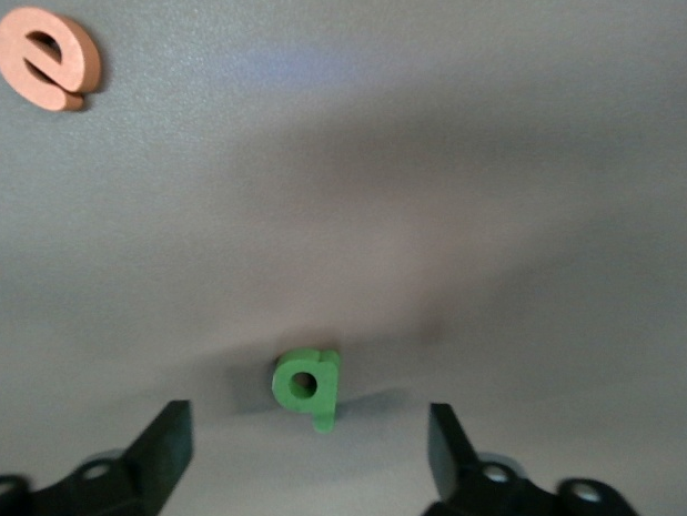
The 3D distance between the spot at column 214, row 221 and the spot at column 223, row 113 comes to 0.04m.
As far as I can tell, the spot at column 223, row 113 is 0.13m from the camera.
The depth of the spot at column 290, row 86 is 0.13m.
Taking depth into account, the spot at column 290, row 86 and the spot at column 313, row 368 are 0.10m apart.
Along the camera's viewing axis, the spot at column 280, row 193 is 0.14m out.
The spot at column 313, row 368 has a depth from the camera of 0.16m.
